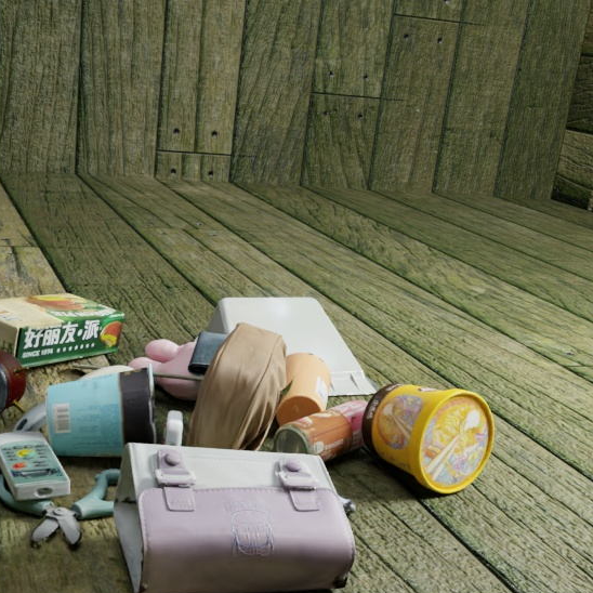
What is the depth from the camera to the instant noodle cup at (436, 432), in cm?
115.2
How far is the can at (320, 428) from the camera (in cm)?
117.7
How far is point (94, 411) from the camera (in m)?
1.06
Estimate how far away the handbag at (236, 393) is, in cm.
115.0
